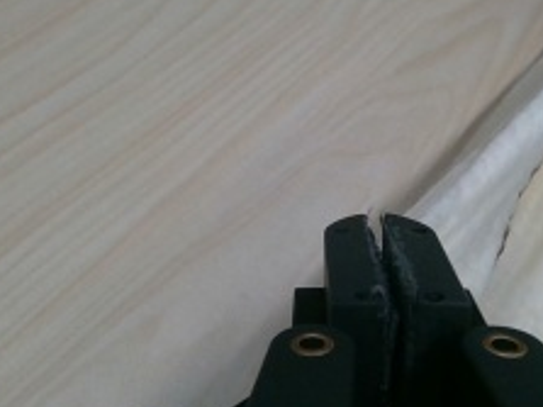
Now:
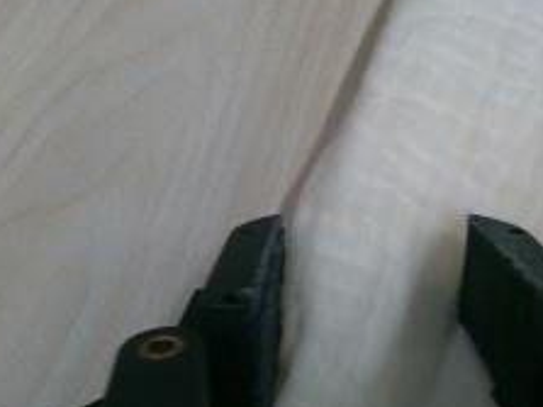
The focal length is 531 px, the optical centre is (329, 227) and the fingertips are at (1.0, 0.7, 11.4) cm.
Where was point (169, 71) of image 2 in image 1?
[427, 105]
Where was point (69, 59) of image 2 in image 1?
[374, 87]
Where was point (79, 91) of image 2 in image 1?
[377, 103]
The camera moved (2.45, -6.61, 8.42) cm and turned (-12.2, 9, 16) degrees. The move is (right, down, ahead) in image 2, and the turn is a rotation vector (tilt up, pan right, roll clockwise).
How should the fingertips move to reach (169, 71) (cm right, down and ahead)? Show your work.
In image 1: (427, 105)
Lens distortion: small
Corrected for the turn = (427, 105) rotated by (12.2, -9, -16) degrees = (291, -31)
Shift in x = 291 - 169 = 122 px
Pixels from centre = 291 - 329 = -38 px
Depth = (focal length * move right - pixels from centre * move ahead) / shift = (531 * 2.45 - (-38) * 8.42) / 122 = (1300.95 - (-319.96)) / 122 = 1620.91 / 122 = 13.3 cm
Right of the camera = (x - centre x) * depth / focal length = (169 - 329) * 13.3 / 531 = -4.0 cm
Down from the camera = (y - centre y) * depth / focal length = (71 - 227) * 13.3 / 531 = -3.9 cm
From the fingertips = (right, down, depth) - fingertips = (-4.0, -3.9, 13.3) - (1.0, 0.7, 11.4) = (-5.0, -4.6, 1.9) cm
Would the fingertips close on that exact spot? no
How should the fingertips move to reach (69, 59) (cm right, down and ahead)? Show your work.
In image 1: (374, 87)
Lens distortion: small
Corrected for the turn = (374, 87) rotated by (12.2, -9, -16) degrees = (231, -39)
Shift in x = 231 - 69 = 162 px
Pixels from centre = 231 - 329 = -98 px
Depth = (focal length * move right - pixels from centre * move ahead) / shift = (531 * 2.45 - (-98) * 8.42) / 162 = (1300.95 - (-825.16)) / 162 = 2126.11 / 162 = 13.1 cm
Right of the camera = (x - centre x) * depth / focal length = (69 - 329) * 13.1 / 531 = -6.4 cm
Down from the camera = (y - centre y) * depth / focal length = (59 - 227) * 13.1 / 531 = -4.1 cm
From the fingertips = (right, down, depth) - fingertips = (-6.4, -4.1, 13.1) - (1.0, 0.7, 11.4) = (-7.4, -4.8, 1.7) cm
Would the fingertips close on that exact spot? no
